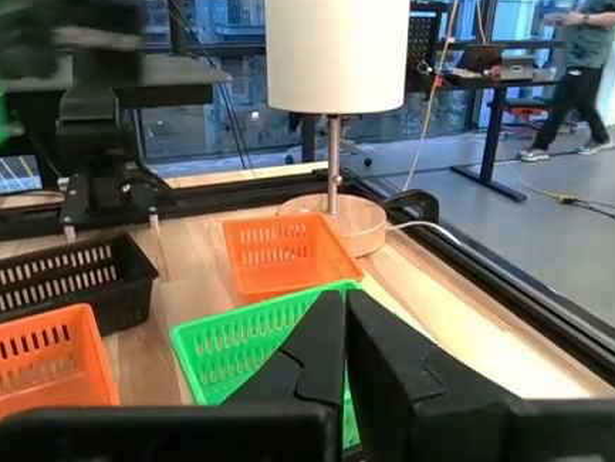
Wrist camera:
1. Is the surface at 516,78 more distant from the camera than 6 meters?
No
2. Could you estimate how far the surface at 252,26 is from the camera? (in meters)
Estimated at 3.285 meters.
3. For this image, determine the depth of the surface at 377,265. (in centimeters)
It's roughly 52.9 centimeters from the lens.
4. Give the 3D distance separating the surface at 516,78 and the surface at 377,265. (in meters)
Estimated: 2.595 meters.
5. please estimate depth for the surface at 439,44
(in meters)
Close to 2.411 meters.
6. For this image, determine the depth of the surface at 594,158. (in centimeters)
388.9 centimeters, roughly.
